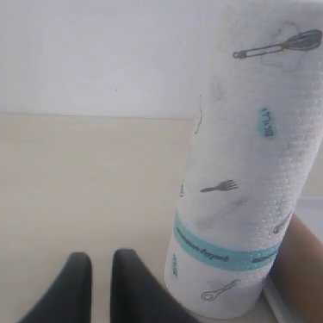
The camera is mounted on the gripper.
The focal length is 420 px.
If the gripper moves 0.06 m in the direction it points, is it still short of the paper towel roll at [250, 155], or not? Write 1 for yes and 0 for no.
1
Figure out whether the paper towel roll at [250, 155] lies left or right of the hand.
right
